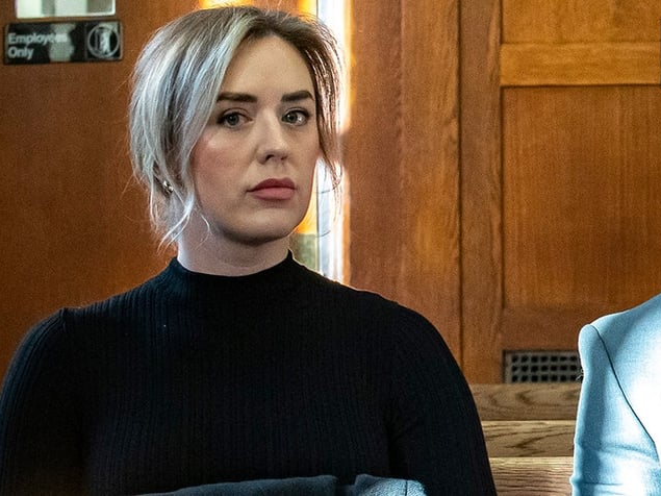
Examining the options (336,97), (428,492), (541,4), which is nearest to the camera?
(428,492)

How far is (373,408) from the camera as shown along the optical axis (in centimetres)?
303

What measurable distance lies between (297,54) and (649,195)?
2.82 m

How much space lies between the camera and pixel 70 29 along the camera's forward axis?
19.9ft

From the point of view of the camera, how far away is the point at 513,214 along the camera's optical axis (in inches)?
233

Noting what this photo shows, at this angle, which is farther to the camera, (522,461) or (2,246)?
(2,246)

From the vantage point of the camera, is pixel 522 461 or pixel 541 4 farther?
pixel 541 4

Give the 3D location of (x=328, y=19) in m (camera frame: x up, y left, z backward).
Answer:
(0.58, 0.01, -6.05)

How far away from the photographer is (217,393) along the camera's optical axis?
9.91ft

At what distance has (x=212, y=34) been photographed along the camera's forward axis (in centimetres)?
307

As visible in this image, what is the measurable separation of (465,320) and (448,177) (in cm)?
36

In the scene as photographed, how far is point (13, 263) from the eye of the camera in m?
6.11

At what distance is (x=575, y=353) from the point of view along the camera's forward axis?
5901 millimetres

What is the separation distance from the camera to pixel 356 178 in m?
6.00

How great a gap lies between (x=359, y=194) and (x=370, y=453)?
3.10 m

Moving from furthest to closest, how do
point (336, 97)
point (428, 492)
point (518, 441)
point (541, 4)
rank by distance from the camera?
point (541, 4)
point (518, 441)
point (336, 97)
point (428, 492)

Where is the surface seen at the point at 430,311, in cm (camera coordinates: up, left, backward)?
(-16, -25, -596)

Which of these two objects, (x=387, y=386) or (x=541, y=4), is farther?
(x=541, y=4)

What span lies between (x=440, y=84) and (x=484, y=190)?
282 mm

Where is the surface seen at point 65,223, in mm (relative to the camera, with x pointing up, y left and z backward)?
(62, 678, -6123)

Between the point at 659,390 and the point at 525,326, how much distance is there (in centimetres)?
302

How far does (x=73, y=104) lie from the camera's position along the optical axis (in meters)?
6.08

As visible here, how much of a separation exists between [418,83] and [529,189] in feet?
1.25
